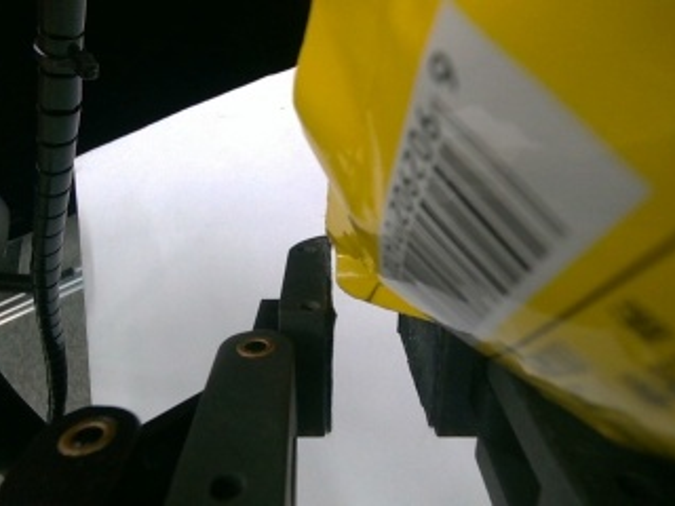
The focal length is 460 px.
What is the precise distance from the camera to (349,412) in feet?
0.699

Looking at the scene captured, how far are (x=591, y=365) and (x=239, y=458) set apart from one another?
50 millimetres

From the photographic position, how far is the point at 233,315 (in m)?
0.259

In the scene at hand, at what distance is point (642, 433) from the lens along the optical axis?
0.175 ft

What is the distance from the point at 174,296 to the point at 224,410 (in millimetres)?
232

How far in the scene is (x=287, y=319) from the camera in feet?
0.268

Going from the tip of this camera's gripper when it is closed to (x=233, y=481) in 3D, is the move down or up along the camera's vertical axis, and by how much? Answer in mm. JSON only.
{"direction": "down", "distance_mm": 19}

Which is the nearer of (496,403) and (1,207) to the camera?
(496,403)

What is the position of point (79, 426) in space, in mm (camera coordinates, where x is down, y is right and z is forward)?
(23, -35, 60)

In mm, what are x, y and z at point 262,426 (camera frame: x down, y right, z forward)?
(22, -9, 57)

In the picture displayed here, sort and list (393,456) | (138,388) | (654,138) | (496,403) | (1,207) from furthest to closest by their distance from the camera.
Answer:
1. (1,207)
2. (138,388)
3. (393,456)
4. (496,403)
5. (654,138)

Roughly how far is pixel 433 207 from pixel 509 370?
0.027 m

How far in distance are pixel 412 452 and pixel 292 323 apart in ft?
0.468

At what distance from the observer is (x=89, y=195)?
352mm

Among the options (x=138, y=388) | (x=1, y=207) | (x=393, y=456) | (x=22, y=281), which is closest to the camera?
(x=393, y=456)

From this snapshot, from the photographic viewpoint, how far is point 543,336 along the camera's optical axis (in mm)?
69

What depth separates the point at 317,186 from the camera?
30.8cm

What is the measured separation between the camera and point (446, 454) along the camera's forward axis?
19.3 cm

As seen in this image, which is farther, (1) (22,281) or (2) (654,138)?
(1) (22,281)

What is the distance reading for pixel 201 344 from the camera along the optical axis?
252mm

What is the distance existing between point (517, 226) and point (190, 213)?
285 millimetres

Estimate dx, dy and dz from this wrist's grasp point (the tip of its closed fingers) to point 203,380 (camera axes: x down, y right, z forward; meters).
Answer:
(0.060, -0.077, 0.126)

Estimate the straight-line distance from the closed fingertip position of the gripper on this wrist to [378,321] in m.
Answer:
0.130

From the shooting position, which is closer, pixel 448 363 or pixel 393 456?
pixel 448 363

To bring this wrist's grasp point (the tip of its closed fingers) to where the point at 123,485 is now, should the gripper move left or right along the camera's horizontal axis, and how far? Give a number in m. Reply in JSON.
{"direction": "left", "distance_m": 0.033}

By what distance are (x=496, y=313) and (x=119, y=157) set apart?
0.374 m

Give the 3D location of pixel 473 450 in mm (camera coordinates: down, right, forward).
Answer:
(83, 57, 193)
